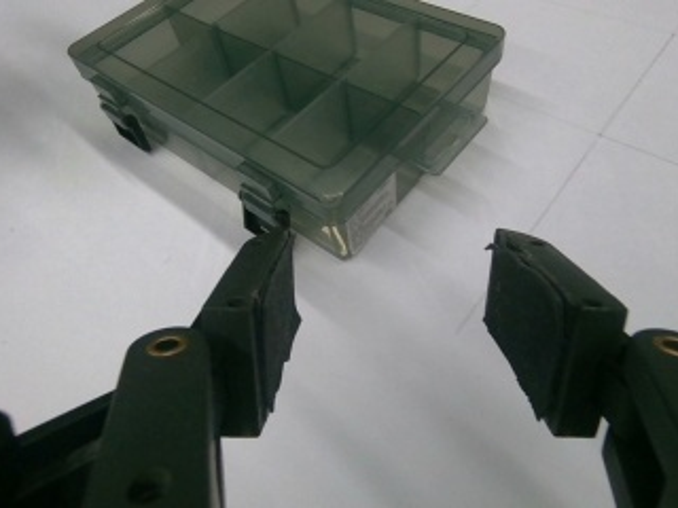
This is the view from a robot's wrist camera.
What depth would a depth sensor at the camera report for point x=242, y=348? The camera is 7.2 centimetres from point x=242, y=348.
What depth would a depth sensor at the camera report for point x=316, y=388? The camera is 18.2 centimetres from point x=316, y=388.
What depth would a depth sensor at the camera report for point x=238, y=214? The camera is 23.7 centimetres from point x=238, y=214.
